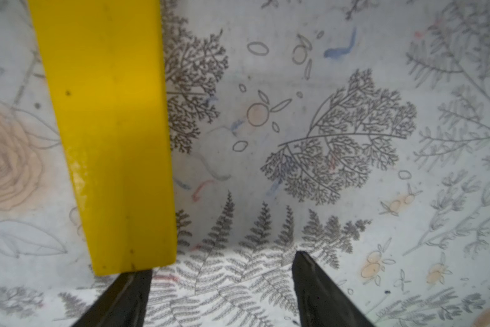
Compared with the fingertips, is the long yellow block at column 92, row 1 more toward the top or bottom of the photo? Top
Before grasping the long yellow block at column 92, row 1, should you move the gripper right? No
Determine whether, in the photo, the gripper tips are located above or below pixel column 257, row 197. Below
